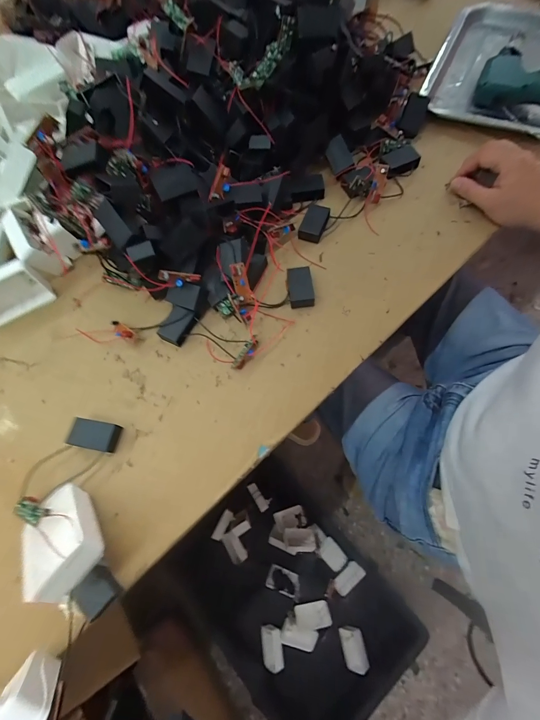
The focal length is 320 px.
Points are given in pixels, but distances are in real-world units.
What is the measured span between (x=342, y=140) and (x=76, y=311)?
42.7 cm

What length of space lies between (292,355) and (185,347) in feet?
0.42

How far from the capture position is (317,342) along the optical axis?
36.7 centimetres

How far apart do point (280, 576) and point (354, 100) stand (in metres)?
1.10

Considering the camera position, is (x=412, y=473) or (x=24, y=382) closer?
(x=24, y=382)

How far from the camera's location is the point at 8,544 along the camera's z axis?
1.039 feet

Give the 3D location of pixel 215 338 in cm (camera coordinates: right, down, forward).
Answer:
(-6.3, -2.5, 37.0)

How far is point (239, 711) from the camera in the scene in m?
0.85

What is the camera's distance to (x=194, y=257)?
37.9cm

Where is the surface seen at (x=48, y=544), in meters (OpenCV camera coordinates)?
(-0.195, 0.163, 0.280)

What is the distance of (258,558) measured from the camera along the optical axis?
0.94 metres

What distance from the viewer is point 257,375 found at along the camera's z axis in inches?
14.10

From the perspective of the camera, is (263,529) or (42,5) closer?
(42,5)

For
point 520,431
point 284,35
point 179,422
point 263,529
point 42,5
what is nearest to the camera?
point 520,431

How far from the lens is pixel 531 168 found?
0.36m

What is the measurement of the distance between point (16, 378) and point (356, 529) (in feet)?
3.23

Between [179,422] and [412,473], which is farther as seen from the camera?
[412,473]

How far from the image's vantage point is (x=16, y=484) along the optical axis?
1.103 feet

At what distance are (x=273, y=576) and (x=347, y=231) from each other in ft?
3.11

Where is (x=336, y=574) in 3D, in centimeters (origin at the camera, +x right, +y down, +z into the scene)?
(19.4, 62.3, 92.0)

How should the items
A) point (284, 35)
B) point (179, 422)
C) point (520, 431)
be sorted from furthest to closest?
point (284, 35)
point (179, 422)
point (520, 431)

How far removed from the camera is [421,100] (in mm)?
450

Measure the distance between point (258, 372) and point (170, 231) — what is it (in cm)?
19.3
